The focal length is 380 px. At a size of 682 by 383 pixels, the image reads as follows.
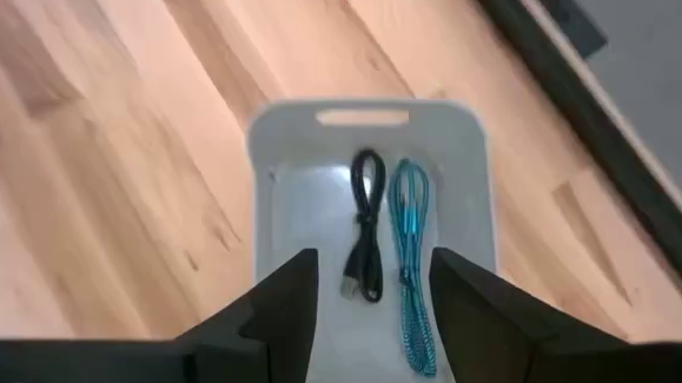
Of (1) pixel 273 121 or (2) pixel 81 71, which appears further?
(2) pixel 81 71

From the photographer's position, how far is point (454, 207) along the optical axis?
0.26 metres

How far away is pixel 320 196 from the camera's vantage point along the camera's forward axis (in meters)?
0.28

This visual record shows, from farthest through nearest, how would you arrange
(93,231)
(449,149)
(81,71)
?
(81,71)
(93,231)
(449,149)

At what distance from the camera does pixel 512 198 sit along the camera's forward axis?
300 millimetres

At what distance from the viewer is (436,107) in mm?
226

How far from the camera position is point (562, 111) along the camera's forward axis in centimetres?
31.3

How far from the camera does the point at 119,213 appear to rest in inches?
10.91

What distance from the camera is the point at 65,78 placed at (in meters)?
0.29

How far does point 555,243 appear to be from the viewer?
0.970ft

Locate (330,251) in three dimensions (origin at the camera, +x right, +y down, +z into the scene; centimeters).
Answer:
(-0.8, 4.4, 28.0)

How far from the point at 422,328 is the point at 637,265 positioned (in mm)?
183

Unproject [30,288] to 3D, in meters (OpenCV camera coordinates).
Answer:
(-0.219, 0.068, 0.263)

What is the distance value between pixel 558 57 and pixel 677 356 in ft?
1.08

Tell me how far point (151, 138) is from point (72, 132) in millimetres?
59

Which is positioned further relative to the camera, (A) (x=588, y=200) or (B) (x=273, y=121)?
(A) (x=588, y=200)

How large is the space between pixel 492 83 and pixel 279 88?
0.18m

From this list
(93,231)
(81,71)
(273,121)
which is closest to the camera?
(273,121)

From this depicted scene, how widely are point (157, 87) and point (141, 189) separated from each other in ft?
0.27

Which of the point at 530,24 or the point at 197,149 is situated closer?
the point at 197,149

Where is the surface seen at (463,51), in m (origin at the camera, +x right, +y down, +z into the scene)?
(0.103, -0.117, 0.322)

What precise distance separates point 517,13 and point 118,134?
0.33 meters

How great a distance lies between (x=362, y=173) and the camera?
0.28m
